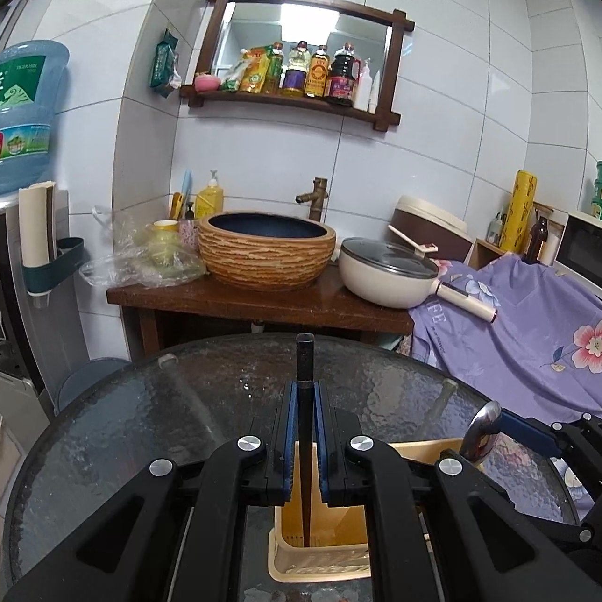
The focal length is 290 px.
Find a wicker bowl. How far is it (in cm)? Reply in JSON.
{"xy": [259, 251], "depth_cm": 61.6}
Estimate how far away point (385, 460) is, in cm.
6.8
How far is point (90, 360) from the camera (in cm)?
69.5
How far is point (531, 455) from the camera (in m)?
0.33
